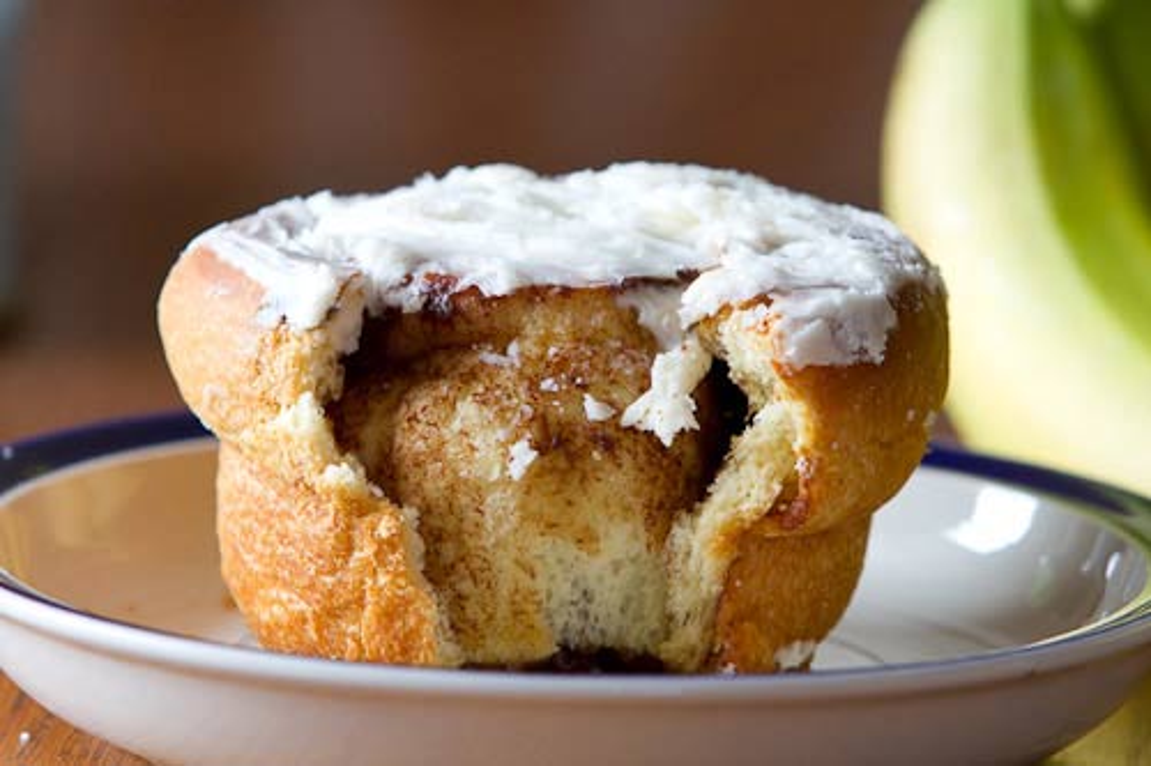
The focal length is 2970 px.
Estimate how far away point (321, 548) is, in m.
0.32
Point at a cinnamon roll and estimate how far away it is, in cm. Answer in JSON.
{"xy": [553, 412], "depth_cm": 31.3}
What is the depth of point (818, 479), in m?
0.31
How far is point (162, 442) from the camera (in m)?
0.39
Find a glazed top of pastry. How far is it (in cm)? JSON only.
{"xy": [590, 247], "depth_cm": 32.0}
